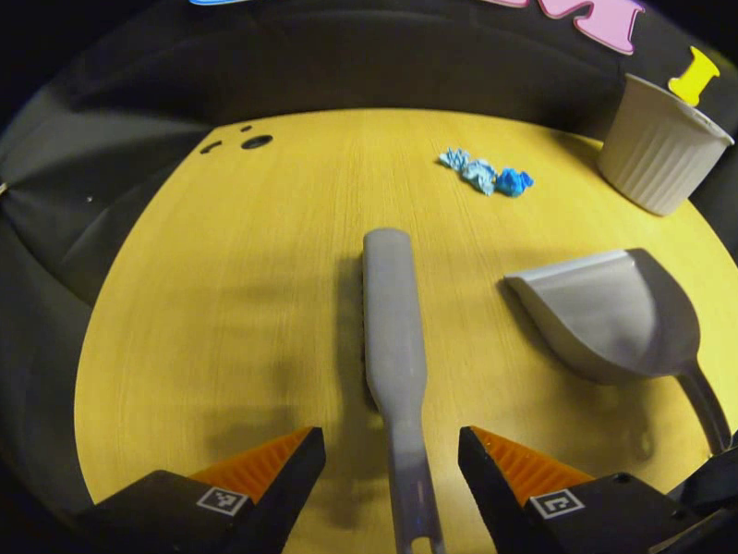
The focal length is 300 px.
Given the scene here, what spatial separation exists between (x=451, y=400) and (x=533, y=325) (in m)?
0.10

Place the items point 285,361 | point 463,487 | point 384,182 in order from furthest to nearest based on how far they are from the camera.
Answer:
point 384,182 → point 285,361 → point 463,487

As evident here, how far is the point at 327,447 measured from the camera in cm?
16.9

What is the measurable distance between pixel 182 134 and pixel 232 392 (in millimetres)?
567

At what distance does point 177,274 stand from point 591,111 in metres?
0.78

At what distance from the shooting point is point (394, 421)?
13.2 cm

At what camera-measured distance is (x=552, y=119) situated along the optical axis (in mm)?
461

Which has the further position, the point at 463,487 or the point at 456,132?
the point at 456,132

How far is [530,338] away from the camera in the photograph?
0.22 m

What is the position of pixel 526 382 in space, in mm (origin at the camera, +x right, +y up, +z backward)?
(123, -92, -194)

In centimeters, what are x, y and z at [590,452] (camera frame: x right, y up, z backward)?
(17.8, -15.9, -14.7)

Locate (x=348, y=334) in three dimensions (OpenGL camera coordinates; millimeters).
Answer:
(-16, -49, -221)

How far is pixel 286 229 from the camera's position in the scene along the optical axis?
0.964 feet

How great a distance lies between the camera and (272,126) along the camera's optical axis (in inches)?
18.40

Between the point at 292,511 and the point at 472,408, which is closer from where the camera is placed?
the point at 292,511

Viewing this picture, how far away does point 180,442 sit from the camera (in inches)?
6.42

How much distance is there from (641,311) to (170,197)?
24.59 inches

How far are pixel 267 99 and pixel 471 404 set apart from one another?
609 mm

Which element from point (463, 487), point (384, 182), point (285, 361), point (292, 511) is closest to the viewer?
point (292, 511)

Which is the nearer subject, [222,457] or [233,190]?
[222,457]

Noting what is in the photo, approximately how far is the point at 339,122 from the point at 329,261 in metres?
0.35

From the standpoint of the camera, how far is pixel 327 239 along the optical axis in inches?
11.21

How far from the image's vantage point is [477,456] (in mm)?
99
